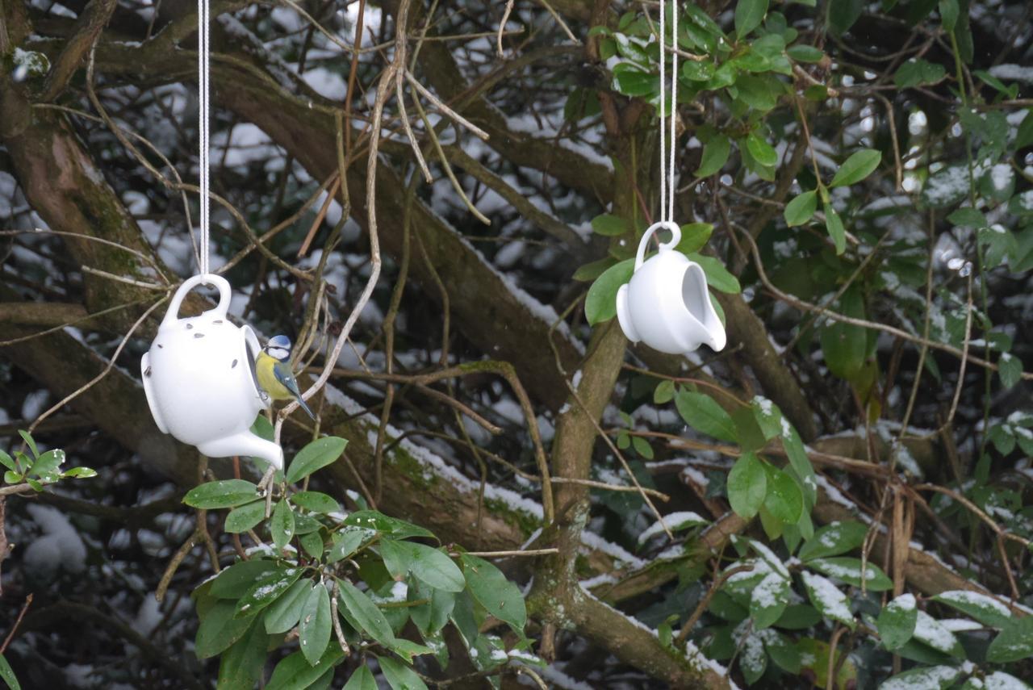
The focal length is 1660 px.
Guess how far the glossy evergreen leaf at (495, 592) is from the lens. I need it in centimeters. Spell it out.

two hundred thirteen centimetres

What's nearer the camera in this picture, the blue tit bird or pixel (560, 489)?

the blue tit bird

Nearer to camera: the white ceramic teapot at (207, 379), or pixel (604, 580)?

the white ceramic teapot at (207, 379)

Please report the distance between the lens and the green leaf at (386, 524). I need it in centimeters. Spell it out.

one hundred ninety-six centimetres

please estimate depth for the teapot handle at (194, 284)
I need it in centimeters. Spell it out.

one hundred seventy-eight centimetres

If I'm looking through this camera, how far away is pixel (67, 149) (centimeters)? Spell it out.

two hundred fifty-nine centimetres

What's the straight distance from the white ceramic teapot at (207, 379) over to the green leaf at (386, 524) (centimeters)? Spell it out.

thirty-six centimetres

